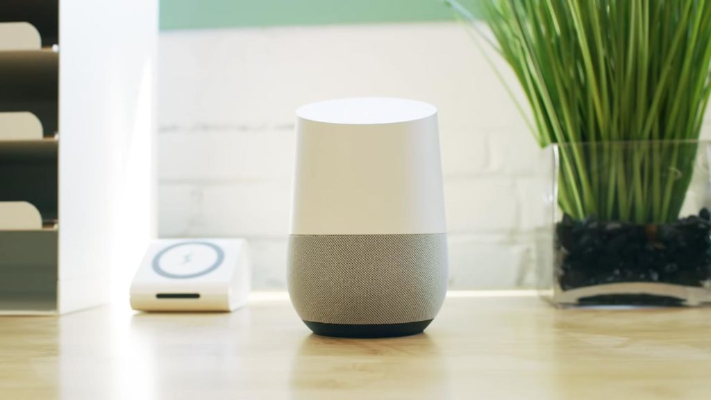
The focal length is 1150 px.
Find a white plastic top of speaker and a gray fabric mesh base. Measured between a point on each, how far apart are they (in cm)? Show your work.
White plastic top of speaker: at (366, 169), depth ≈ 69.3 cm
Gray fabric mesh base: at (367, 277), depth ≈ 68.9 cm
Difference in the image plane ≈ 6.5 cm
Depth difference = 69.3 - 68.9 = 0.4 cm
Straight-line distance = √(difference in the image plane² + depth difference²) = √(6.5² + 0.4²) = 6.5 cm
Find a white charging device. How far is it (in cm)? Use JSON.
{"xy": [191, 276], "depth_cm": 92.0}
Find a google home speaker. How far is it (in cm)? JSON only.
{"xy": [366, 219], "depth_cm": 68.9}
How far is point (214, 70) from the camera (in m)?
1.155
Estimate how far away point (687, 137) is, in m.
0.902
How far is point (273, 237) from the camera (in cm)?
114.6
